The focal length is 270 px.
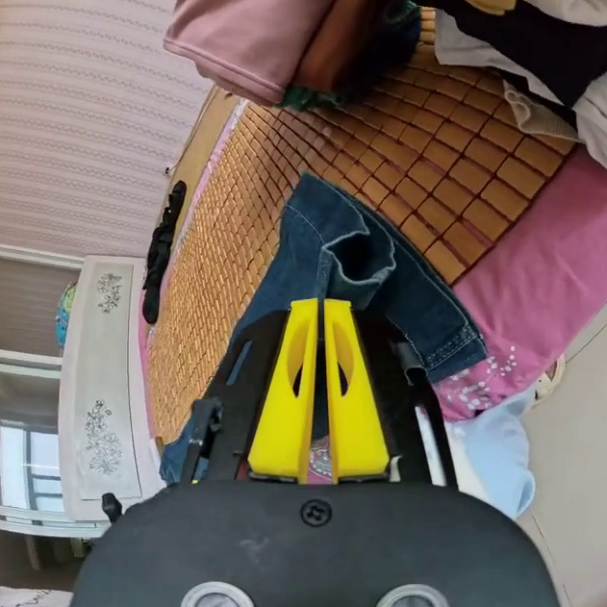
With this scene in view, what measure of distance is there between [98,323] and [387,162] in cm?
229.5

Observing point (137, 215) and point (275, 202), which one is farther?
point (137, 215)

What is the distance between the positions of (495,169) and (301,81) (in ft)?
0.855

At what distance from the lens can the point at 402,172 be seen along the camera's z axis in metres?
0.287

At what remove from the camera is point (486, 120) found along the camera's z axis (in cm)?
20.0

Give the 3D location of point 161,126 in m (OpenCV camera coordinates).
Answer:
(-1.069, -1.304, 1.586)

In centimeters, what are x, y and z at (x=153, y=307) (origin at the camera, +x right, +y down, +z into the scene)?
(-91.0, 2.4, 149.2)

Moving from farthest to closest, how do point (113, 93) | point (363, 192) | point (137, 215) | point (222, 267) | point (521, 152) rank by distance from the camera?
point (137, 215)
point (113, 93)
point (222, 267)
point (363, 192)
point (521, 152)

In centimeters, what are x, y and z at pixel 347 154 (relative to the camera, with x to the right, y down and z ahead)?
(6.5, -22.4, 36.5)

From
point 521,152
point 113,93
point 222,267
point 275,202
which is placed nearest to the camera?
point 521,152

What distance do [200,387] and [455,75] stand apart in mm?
881

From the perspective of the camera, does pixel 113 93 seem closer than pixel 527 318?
No

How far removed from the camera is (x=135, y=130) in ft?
4.963

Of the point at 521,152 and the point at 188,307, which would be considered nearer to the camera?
the point at 521,152

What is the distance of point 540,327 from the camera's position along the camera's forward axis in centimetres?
18.2

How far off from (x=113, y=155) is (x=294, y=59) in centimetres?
211.4

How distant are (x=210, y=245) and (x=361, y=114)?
59.8 centimetres

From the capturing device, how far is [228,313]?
0.628m

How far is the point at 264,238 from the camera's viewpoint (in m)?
0.530

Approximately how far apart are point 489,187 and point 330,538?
0.933 ft

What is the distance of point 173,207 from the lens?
1369mm

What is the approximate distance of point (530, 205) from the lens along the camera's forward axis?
17.6 centimetres

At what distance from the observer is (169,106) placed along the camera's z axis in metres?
1.492
